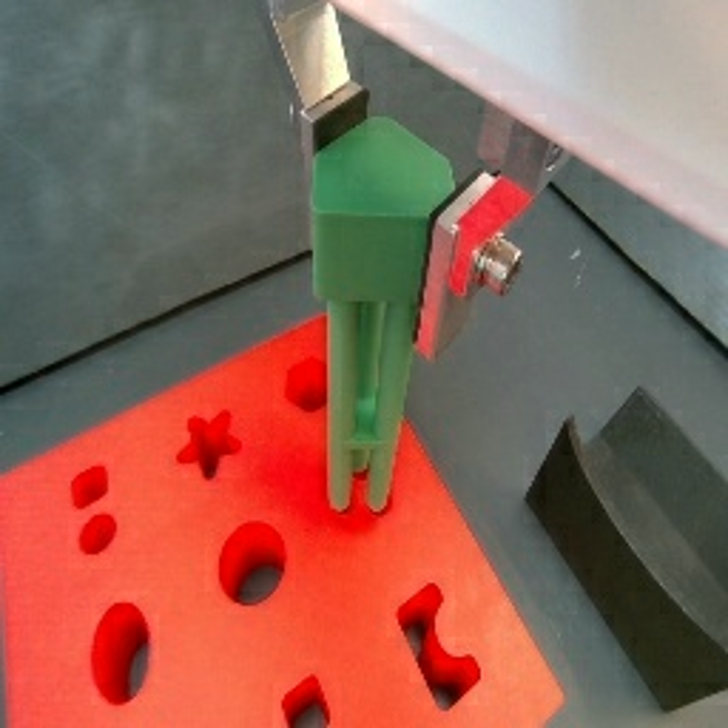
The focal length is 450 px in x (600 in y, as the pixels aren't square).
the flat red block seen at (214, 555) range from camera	24 centimeters
